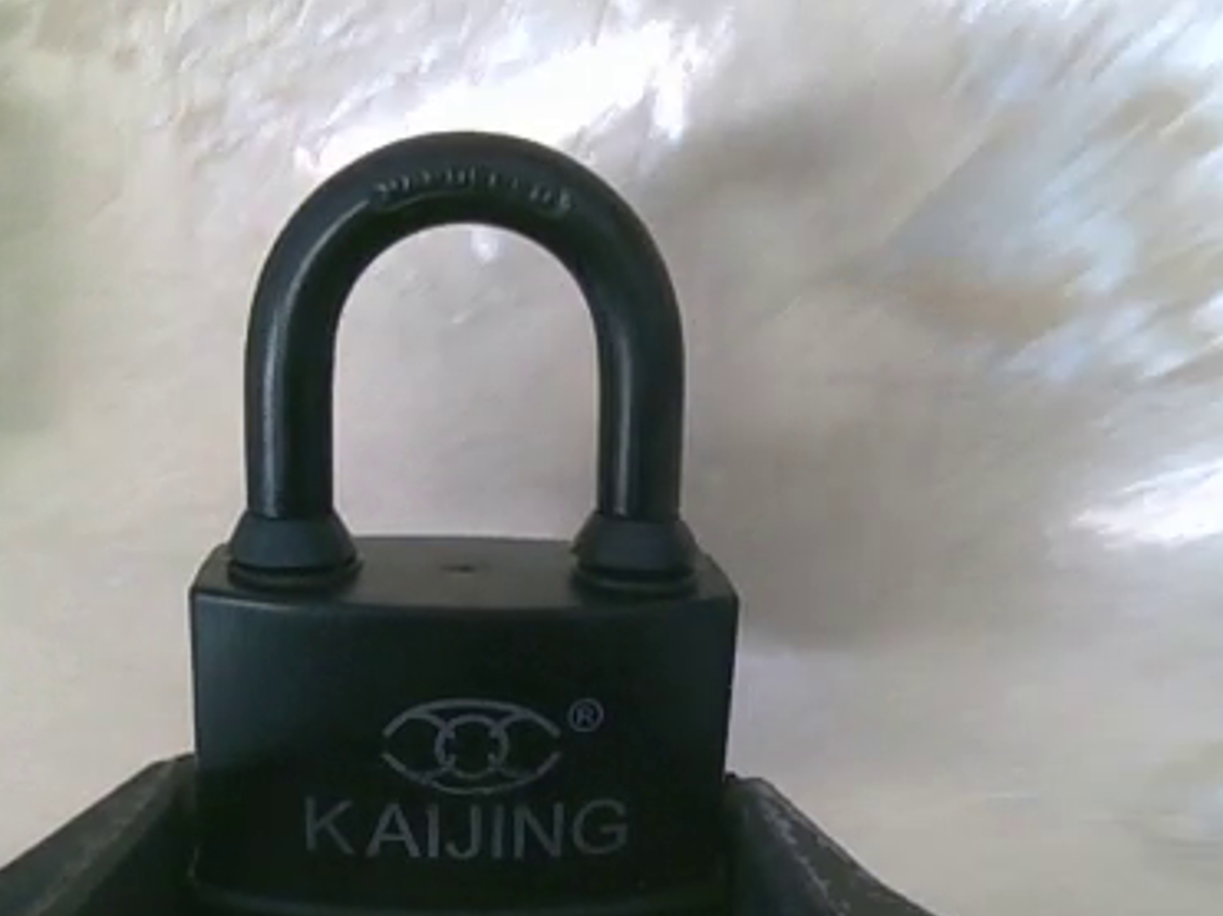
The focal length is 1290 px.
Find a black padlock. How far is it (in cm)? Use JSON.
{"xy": [463, 736], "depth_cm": 11.7}
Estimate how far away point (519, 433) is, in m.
0.186
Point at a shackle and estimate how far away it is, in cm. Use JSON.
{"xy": [433, 179], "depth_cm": 11.0}
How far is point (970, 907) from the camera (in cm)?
18.9
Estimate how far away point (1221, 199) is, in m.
0.148
